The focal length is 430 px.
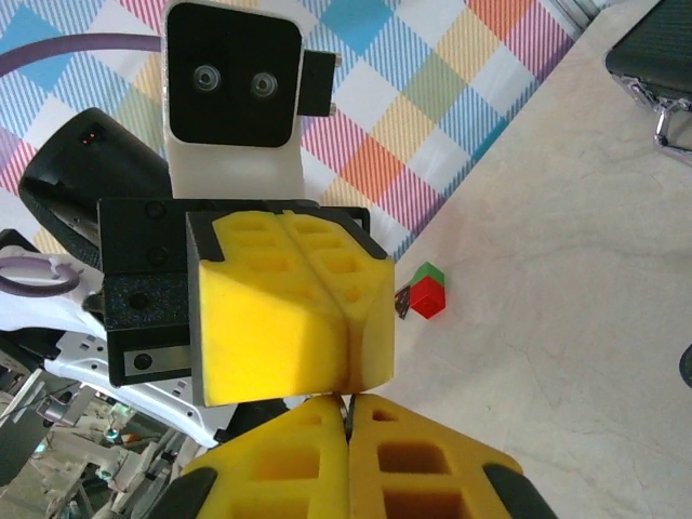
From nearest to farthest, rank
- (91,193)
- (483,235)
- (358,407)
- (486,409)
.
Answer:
(358,407) → (91,193) → (486,409) → (483,235)

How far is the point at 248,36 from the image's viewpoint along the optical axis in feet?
0.429

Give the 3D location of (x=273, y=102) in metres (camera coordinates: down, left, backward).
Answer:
(-0.054, 0.023, -0.143)

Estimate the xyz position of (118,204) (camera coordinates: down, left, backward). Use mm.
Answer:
(-17, 69, -131)

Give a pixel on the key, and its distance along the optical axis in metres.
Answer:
[348, 407], 0.084 metres

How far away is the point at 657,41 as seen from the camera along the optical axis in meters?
0.376

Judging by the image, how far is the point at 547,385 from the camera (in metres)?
0.343

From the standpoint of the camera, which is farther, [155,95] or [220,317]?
[155,95]

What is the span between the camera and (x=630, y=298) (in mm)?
326

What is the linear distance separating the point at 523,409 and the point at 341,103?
0.558 meters

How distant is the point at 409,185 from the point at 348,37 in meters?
0.268

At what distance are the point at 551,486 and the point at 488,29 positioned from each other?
70.2 cm

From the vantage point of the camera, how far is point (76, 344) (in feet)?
1.391

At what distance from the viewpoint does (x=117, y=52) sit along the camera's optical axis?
62.6 cm

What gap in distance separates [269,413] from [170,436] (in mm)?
1143

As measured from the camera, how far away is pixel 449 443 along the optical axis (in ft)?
0.227

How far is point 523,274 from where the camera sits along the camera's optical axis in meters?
0.445
